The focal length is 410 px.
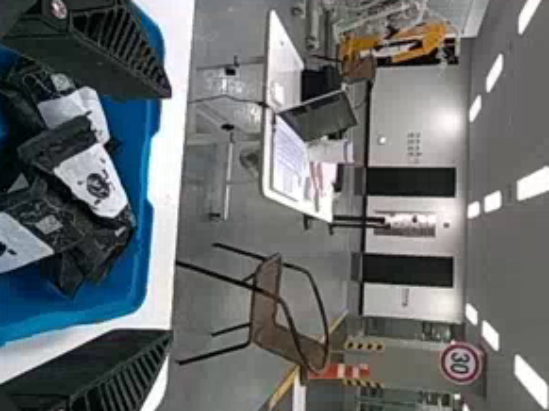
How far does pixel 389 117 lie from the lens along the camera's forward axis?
29.917ft

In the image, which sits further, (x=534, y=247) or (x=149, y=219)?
(x=534, y=247)

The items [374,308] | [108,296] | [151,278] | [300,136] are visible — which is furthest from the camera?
[374,308]

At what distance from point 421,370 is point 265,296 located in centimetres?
669.4

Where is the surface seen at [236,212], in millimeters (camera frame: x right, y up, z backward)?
(-248, -46, -2854)

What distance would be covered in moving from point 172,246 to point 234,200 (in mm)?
2155

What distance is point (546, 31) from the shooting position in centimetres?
465.3

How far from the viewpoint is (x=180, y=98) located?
679 millimetres

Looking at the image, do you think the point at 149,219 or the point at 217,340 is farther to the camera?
the point at 217,340

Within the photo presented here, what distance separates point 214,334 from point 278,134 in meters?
1.58

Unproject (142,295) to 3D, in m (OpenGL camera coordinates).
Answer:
(-0.143, -0.099, -0.467)

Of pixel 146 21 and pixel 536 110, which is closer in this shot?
pixel 146 21

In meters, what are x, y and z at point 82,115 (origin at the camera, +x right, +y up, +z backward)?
(-0.175, 0.082, -0.399)

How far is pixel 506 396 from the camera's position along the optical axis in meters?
5.75

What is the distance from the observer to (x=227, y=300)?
2750mm

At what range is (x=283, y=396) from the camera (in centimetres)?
406.6

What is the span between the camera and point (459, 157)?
877.0cm

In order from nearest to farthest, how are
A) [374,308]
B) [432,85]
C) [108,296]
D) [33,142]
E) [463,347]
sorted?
[33,142], [108,296], [463,347], [432,85], [374,308]

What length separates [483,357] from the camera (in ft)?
23.83

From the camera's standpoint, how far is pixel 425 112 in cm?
887.8

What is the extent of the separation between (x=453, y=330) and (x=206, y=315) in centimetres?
869.9

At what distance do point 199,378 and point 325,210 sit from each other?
122.8 cm

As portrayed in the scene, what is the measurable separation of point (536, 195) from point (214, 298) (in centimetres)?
434.4
